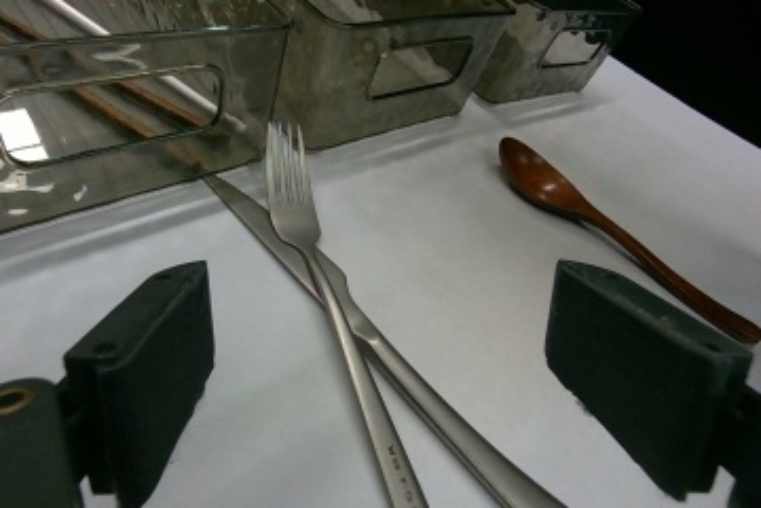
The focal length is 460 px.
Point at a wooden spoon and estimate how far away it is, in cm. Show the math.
Location: (535, 180)
Opposite edges: (499, 151), (742, 341)
Span in the image = √((742 − 499)² + (341 − 151)²) = 308 px
Real span ≈ 17.4 cm
Depth = focal length × real span ÷ span in the image = 460 × 17.4 ÷ 308 = 26.0 cm
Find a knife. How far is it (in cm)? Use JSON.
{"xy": [508, 483], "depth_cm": 16.8}
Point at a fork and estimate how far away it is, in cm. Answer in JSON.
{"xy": [290, 193], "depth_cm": 23.3}
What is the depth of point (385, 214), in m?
0.250
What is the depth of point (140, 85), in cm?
25.9
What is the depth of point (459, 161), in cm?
30.2
